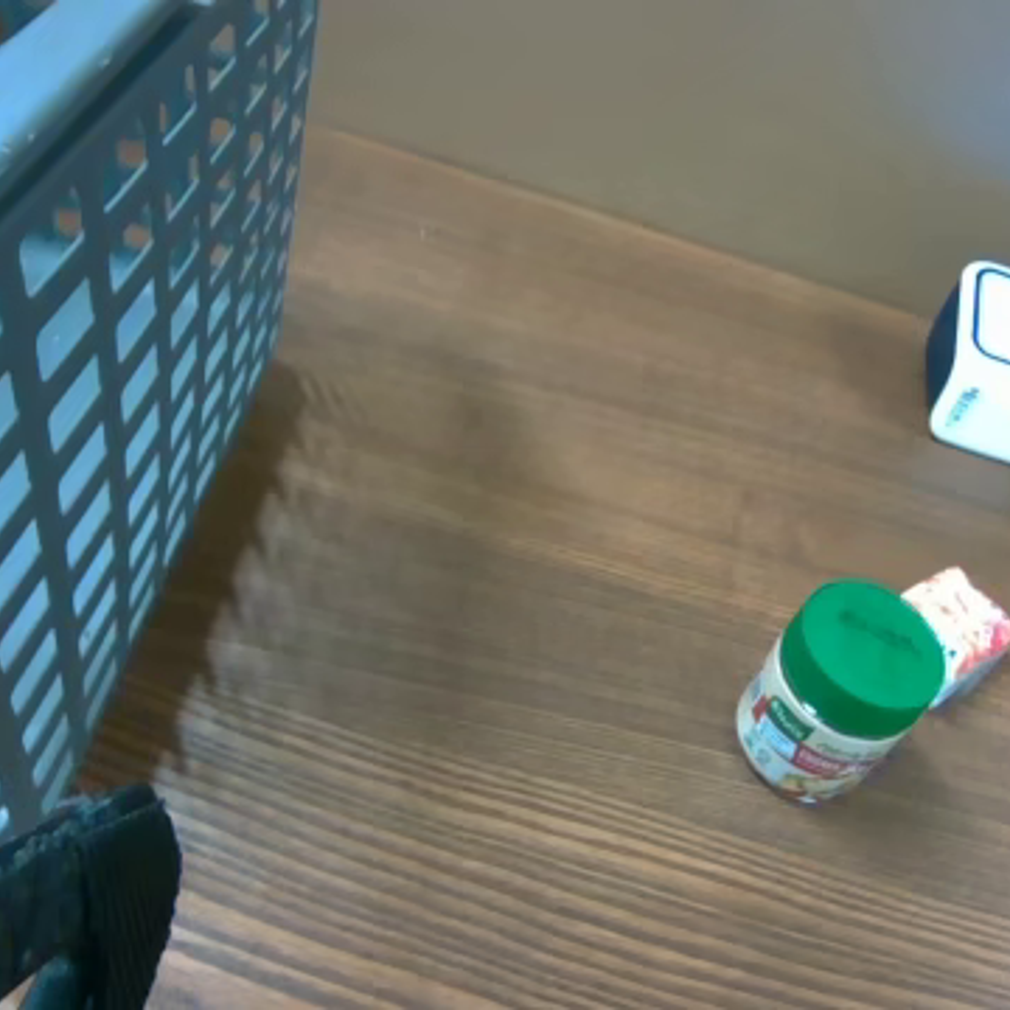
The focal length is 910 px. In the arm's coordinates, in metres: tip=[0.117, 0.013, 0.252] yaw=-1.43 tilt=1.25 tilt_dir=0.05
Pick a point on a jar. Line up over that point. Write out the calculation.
Jar: at (840, 697)
Going straight down, the gripper lands: below the image
Gap right in the image ≈ 0.134 m
Gap up in the image ≈ 0.159 m
Image right, in the arm's axes = (cos(yaw), sin(yaw)) = (cos(-1.43), sin(-1.43)) = (0.140, -0.990)
Image up, in the arm's axes = (-sin(yaw), cos(yaw)) = (0.990, 0.140)
Move = gap right · image right + gap up · image up = 0.134 · (0.140, -0.990) + 0.159 · (0.990, 0.140) = (0.176, -0.110) m
Goal = tip + move = (0.117, 0.013) + (0.176, -0.110) = (0.293, -0.097) m
Length of the move = √(0.176² + (-0.110)²) = 0.208 m
Already lined up (within 0.02 m)? 0.208 ≥ 0.02, so no
